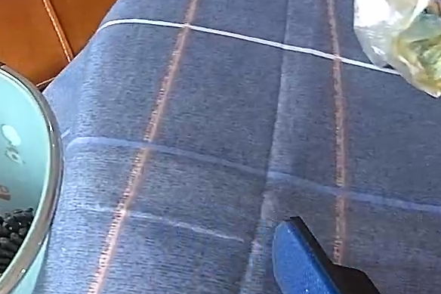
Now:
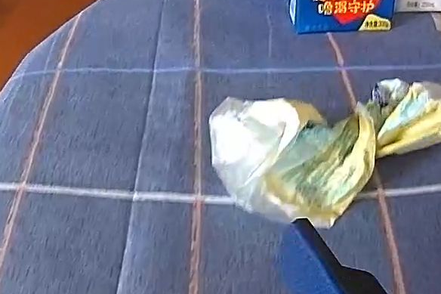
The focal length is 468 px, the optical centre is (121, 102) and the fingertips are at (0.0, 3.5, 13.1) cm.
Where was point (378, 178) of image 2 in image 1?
out of view
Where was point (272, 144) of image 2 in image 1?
[405, 14]
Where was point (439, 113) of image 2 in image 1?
out of view
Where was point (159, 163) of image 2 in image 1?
[304, 29]
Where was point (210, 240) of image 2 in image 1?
[349, 87]
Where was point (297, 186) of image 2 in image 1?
[418, 56]
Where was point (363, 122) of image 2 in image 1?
out of view
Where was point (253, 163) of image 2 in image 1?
[390, 25]
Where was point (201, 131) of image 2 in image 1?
[335, 15]
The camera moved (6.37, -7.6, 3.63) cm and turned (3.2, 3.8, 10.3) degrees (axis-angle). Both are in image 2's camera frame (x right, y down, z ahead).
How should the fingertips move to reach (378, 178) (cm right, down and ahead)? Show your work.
In image 1: out of view, so can't triangulate
Estimated depth ≈ 20.1 cm
Right of the camera ≈ 12.5 cm
Down from the camera ≈ 3.7 cm
From the fingertips = (right, down, depth) - fingertips = (12.5, 3.7, 20.1) - (0.0, 3.5, 13.1) = (12.5, 0.2, 7.0) cm
Between the fingers? no
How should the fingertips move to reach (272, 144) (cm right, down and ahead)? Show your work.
In image 1: (405, 14)
Lens distortion: too large to triangulate
Estimated depth ≈ 18.2 cm
Right of the camera ≈ 6.1 cm
Down from the camera ≈ 1.7 cm
From the fingertips = (right, down, depth) - fingertips = (6.1, 1.7, 18.2) - (0.0, 3.5, 13.1) = (6.1, -1.8, 5.1) cm
Between the fingers? no
